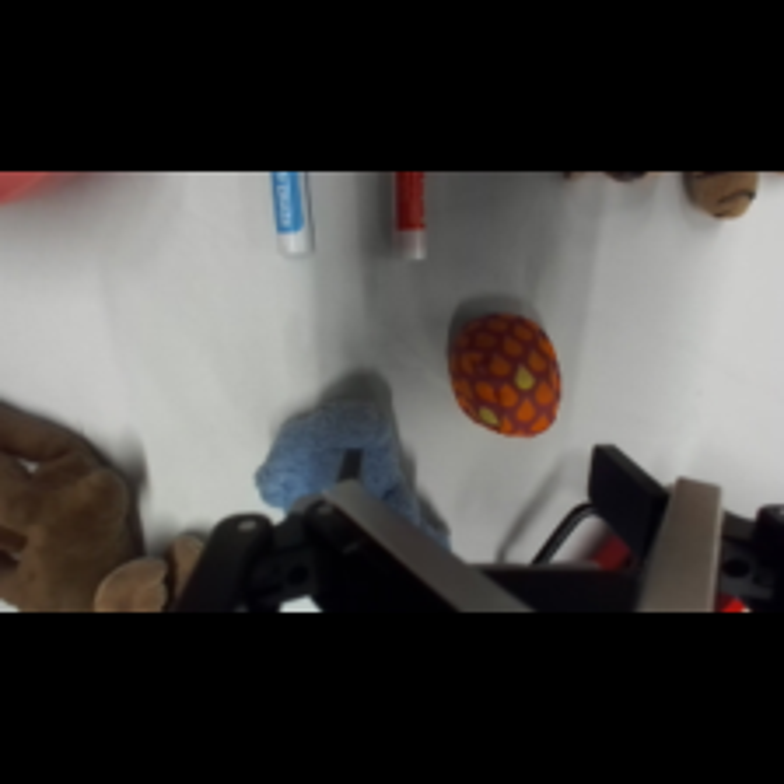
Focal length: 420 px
**Question:** If a reach ended at the red ball instead of the blue plush toy, which way must the arm go to fix it, left or right?
**Answer:** Left.

**Question:** If a robot mixed up left and right and fetched what it thought was the left one of the red ball and the blue plush toy in this image, which would it bring, the blue plush toy or the red ball?
**Answer:** The red ball.

